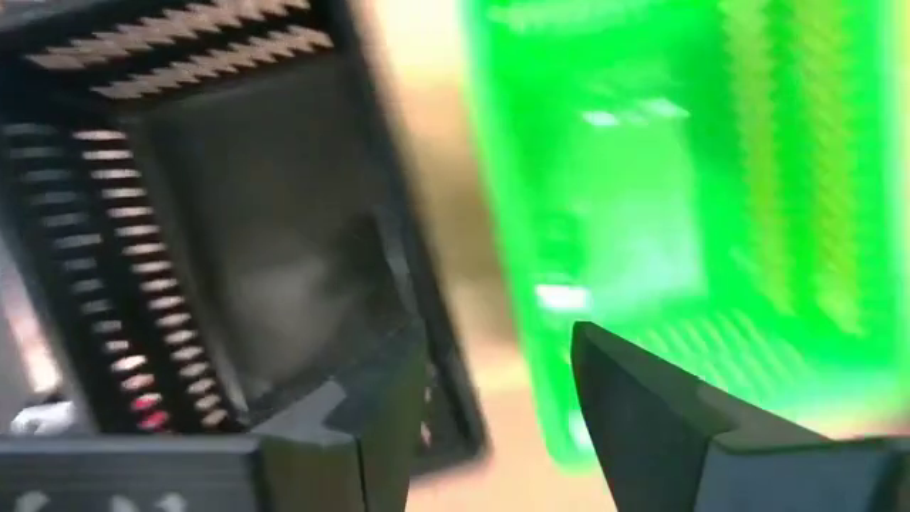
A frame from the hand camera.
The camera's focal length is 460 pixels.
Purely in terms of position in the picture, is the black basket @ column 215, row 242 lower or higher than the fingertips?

higher

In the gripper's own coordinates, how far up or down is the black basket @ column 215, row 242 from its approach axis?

1.1 inches down

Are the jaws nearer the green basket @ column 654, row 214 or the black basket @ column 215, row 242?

the green basket

